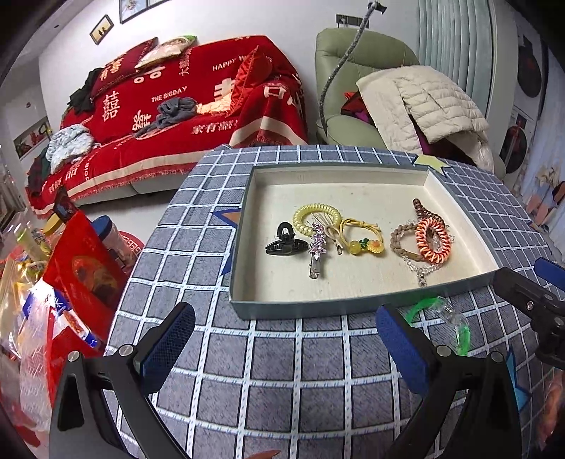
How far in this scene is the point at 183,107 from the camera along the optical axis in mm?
1045

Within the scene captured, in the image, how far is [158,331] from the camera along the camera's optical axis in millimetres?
75

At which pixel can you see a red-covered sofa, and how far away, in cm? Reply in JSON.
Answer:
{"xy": [184, 102], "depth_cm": 105.3}

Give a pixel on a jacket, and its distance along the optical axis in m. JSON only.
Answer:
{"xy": [406, 102], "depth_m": 0.525}

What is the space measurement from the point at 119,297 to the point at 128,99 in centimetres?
170.6

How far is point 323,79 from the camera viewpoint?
3.047 ft

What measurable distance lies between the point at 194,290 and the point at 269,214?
130 millimetres

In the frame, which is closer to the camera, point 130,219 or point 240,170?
point 240,170

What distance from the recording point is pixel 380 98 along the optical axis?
23.86 inches

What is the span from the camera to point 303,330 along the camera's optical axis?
0.17 m

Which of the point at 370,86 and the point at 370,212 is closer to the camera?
the point at 370,212

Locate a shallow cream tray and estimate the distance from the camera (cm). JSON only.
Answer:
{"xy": [353, 307], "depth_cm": 16.5}

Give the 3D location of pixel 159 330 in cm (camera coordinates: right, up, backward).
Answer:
(-5.3, -3.8, -7.6)

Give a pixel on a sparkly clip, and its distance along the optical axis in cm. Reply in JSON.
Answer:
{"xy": [317, 254], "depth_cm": 20.9}

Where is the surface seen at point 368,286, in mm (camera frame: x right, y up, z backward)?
(79, -43, -194)

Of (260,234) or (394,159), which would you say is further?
(394,159)

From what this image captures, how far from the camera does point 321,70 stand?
35.64 inches

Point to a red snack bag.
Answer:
(85,272)

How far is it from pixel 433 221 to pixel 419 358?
206mm

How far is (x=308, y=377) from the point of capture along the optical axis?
0.471 feet

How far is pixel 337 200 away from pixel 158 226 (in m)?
0.25

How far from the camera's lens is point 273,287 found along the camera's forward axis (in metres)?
0.20

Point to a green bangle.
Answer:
[458,328]
